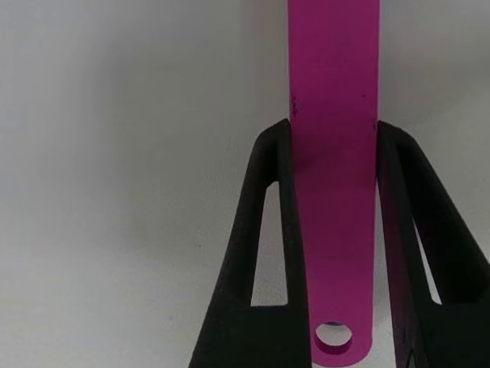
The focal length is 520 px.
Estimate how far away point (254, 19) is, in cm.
12.6
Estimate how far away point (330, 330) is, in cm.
13.8
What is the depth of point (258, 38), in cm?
12.7
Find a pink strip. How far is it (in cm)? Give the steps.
Position in the image: (334, 36)
Opposite edges: (290, 120), (377, 120)
Apparent size = 377 − 290 = 87 px
Real size ≈ 1.9 cm
Depth = focal length × real size ÷ apparent size = 520 × 1.9 ÷ 87 = 11.4 cm
